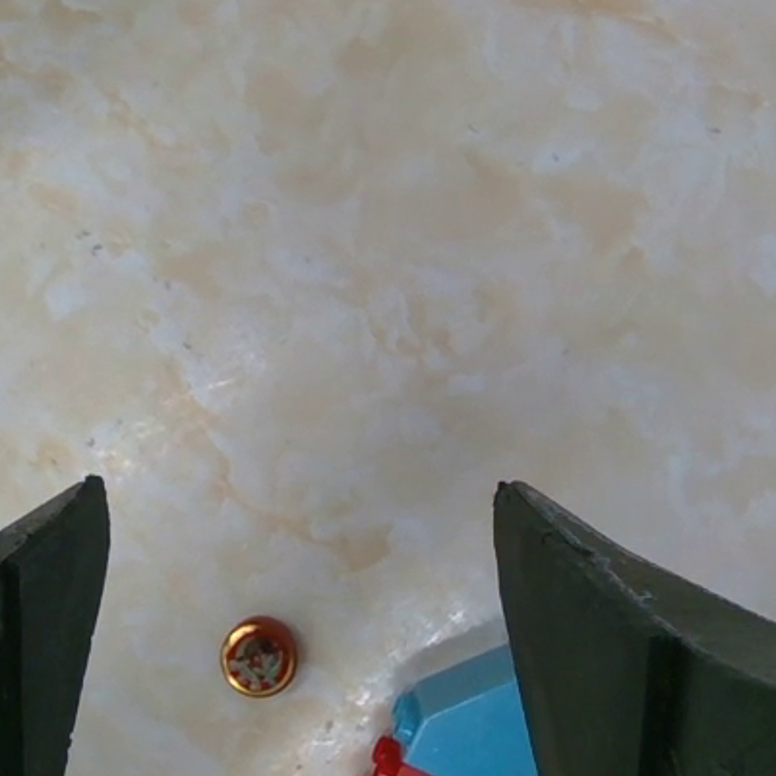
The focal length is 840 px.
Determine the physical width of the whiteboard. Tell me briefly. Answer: No whiteboard in view, so I can't say.
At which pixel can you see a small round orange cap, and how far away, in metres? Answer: (256, 656), 0.281 m
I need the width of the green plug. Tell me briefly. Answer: I don't see the green plug anywhere in the frame.
